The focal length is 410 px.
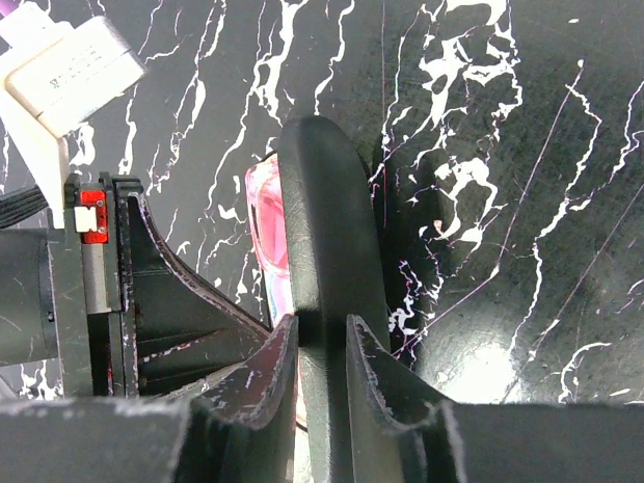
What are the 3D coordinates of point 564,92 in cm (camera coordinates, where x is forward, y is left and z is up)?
(16.6, -10.1, 6.2)

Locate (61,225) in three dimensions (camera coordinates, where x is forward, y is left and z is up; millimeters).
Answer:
(144, 92, 6)

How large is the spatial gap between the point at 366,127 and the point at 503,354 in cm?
13.2

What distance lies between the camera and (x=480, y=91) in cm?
18.2

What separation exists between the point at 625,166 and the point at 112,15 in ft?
1.084

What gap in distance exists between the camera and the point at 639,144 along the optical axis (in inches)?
6.16

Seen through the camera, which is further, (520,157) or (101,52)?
(520,157)

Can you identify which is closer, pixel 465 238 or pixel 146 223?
pixel 146 223

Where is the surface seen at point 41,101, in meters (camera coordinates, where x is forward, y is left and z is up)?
(0.136, 0.094, 0.047)

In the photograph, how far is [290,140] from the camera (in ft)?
0.528

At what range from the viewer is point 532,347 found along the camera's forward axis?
0.185 m

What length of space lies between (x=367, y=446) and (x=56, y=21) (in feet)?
1.292

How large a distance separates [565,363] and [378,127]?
0.465 feet

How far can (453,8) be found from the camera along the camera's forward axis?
18.3 centimetres

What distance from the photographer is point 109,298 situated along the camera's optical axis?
157 millimetres

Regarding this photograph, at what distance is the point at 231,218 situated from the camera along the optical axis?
10.41 inches

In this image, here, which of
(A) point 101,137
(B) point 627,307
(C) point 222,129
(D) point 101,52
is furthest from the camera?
(A) point 101,137

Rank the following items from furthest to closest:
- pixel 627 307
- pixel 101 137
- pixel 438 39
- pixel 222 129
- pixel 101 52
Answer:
pixel 101 137 → pixel 222 129 → pixel 438 39 → pixel 627 307 → pixel 101 52

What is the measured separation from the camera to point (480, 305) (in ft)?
0.639

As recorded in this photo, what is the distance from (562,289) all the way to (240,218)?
0.182m

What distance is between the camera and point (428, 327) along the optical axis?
0.209 meters

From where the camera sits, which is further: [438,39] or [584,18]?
[438,39]

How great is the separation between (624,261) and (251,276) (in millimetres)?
196
